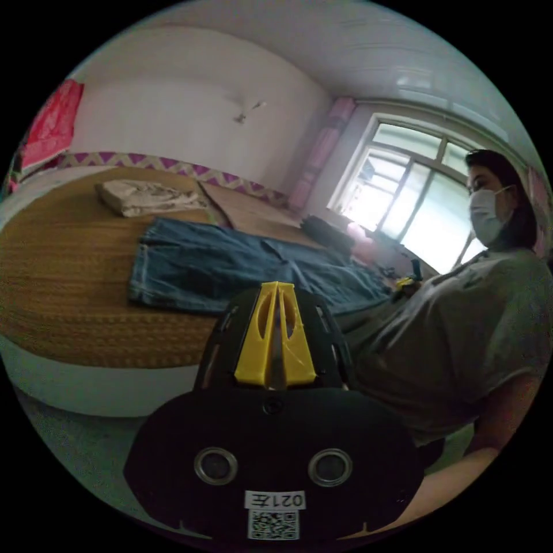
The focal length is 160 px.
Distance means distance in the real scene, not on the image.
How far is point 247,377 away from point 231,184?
2227 mm

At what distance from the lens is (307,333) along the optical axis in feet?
0.264

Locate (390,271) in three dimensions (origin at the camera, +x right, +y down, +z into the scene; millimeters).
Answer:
(1008, -91, 1260)

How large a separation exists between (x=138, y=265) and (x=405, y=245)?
2072 millimetres

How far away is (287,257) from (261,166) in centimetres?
196.1

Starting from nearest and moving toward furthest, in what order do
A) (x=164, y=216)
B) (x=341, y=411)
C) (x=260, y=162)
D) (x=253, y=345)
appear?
(x=341, y=411) < (x=253, y=345) < (x=164, y=216) < (x=260, y=162)

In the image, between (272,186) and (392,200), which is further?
(272,186)

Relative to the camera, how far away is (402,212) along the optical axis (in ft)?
4.593

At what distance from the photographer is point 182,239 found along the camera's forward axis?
33.2 centimetres

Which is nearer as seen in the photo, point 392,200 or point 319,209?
point 392,200

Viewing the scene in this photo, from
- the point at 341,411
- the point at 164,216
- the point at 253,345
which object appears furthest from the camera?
the point at 164,216

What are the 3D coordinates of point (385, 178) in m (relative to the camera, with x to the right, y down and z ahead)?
(1.311, -1.261, 1.499)

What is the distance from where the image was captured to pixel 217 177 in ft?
5.431

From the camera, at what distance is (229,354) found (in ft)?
0.228

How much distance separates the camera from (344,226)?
1.825m

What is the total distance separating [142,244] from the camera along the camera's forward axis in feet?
0.844

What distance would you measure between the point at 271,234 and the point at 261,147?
178.3cm

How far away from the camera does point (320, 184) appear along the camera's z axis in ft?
6.400

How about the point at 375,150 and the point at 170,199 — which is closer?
the point at 170,199

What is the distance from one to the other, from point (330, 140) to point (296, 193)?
0.922 meters

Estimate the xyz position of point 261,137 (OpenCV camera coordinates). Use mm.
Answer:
(-216, -1812, 1578)

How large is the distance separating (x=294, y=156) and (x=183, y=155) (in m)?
1.480

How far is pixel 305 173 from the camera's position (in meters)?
1.937
